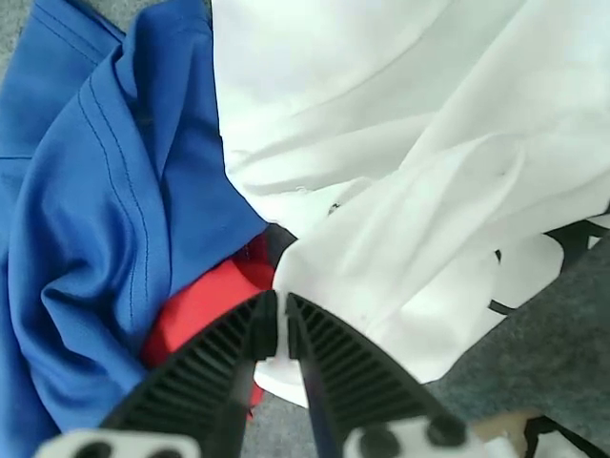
Question: Is point (201, 59) at less than 300 mm from the camera?
Answer: yes

Question: what depth is the blue shirt at (95, 192) at
Report lengths in millimetres. Reply in plain English.
Answer: Maybe 182 mm.

Question: distance from camera to the red shirt at (195, 306)? Report lengths in millimetres. Reply in plain English.
Answer: Estimated at 193 mm.

Question: I want to know how far the red shirt at (195, 306) is from point (171, 74). Report lengths in millimetres. Reply in plain English.
Answer: Looks like 101 mm.

Question: Could you estimate how far point (29, 217) is from the camera? Report lengths in millimetres. Reply in plain English.
Answer: Roughly 181 mm.

Question: Tell me how far it is between the blue shirt at (95, 192) and point (29, 217). Report lengths in millimetres. Reply in plain English.
Answer: The distance is about 30 mm.

